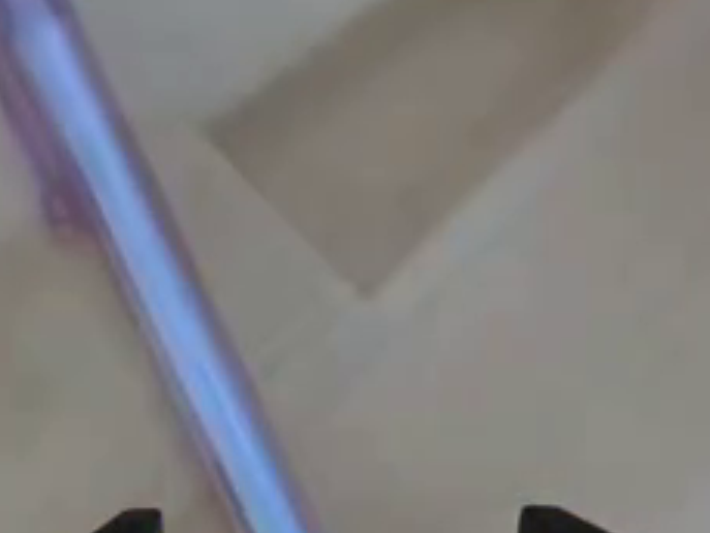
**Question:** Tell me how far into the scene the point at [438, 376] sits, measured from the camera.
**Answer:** 13.4 cm

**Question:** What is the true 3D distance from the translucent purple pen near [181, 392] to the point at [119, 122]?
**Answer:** 3.7 cm

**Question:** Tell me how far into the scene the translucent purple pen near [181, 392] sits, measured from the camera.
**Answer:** 12.6 cm

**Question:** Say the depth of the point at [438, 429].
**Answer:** 13.3 cm

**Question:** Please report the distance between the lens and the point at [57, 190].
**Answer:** 13.0 cm

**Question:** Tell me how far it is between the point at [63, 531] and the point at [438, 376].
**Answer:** 5.3 cm

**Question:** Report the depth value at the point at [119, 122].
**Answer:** 13.3 cm

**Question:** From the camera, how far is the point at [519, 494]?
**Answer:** 13.3 cm

